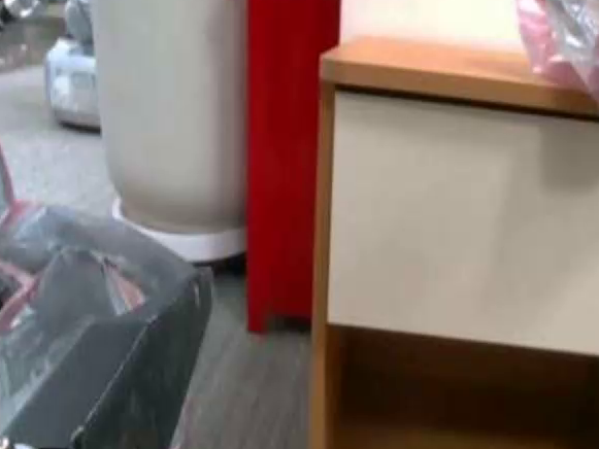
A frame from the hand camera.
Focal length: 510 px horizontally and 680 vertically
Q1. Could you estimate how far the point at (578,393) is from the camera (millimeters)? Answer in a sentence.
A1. The estimated depth of the point at (578,393) from the camera is 703 mm.

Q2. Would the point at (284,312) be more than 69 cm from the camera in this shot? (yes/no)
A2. Yes.

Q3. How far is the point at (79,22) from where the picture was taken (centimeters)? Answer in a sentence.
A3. Along the camera's viewing axis, the point at (79,22) is 222.8 cm out.

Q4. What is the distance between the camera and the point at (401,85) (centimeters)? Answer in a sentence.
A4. Looking through the camera, the point at (401,85) is about 35.9 cm away.

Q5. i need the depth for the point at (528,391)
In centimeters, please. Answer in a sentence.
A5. The point at (528,391) lies at roughly 72.1 cm from the camera.

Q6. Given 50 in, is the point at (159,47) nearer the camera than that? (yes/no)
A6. Yes.

